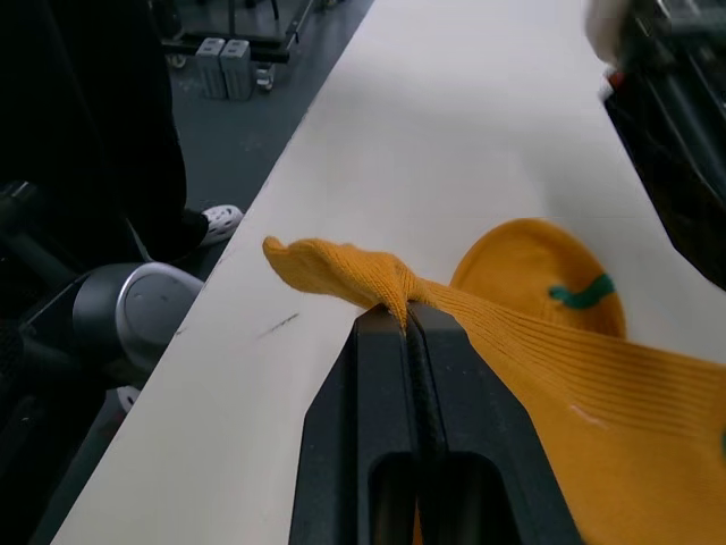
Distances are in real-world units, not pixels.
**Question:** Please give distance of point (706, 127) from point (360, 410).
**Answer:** ~0.117 metres

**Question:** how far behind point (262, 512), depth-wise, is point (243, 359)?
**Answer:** ~0.033 metres

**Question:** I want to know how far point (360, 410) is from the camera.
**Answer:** ~0.061 metres

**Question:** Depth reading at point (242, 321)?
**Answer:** ~0.191 metres

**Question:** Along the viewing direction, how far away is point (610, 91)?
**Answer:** ~0.139 metres

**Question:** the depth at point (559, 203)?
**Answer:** ~0.238 metres

